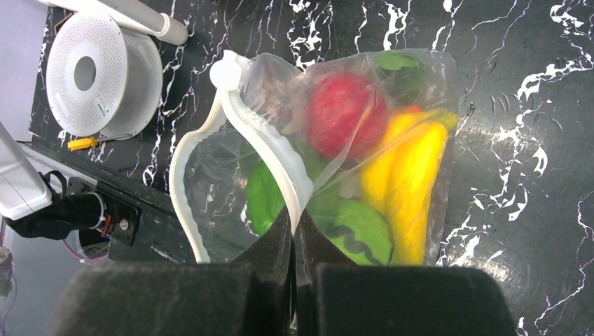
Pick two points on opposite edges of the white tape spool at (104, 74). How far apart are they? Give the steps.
True size ≈ 19.9 cm
Endpoints: (47, 73), (162, 76)
Size in pixels = √((162 − 47)² + (76 − 73)²) = 115 px
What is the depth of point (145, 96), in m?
0.50
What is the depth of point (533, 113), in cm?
30.2
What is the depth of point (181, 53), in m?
0.48
